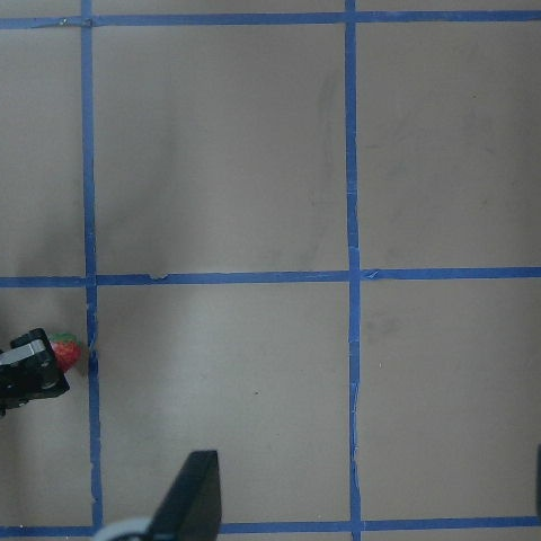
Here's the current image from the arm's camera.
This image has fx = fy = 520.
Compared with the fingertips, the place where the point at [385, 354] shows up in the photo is higher.
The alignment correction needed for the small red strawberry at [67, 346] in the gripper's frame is 0.262m to the left and 0.044m down.
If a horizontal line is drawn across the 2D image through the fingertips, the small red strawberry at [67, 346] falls above it.
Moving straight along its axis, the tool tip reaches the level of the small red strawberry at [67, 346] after 0.314m.
